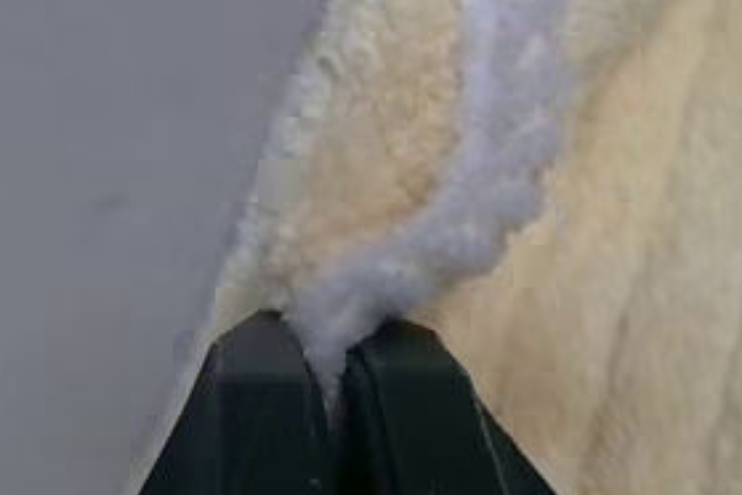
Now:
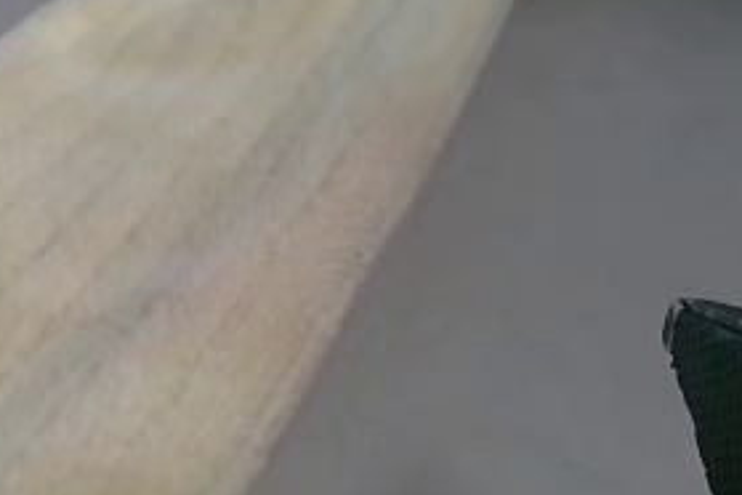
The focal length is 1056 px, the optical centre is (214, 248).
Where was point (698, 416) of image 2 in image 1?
on the gripper
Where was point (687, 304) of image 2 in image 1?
on the gripper
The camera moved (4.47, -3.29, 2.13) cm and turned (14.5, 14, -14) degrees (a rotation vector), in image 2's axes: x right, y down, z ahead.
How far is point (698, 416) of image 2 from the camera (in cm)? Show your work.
In image 1: it moves with the camera, so can't triangulate
Estimated depth ≈ 10.0 cm
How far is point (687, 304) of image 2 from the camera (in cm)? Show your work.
In image 1: it moves with the camera, so can't triangulate
Estimated depth ≈ 10.2 cm
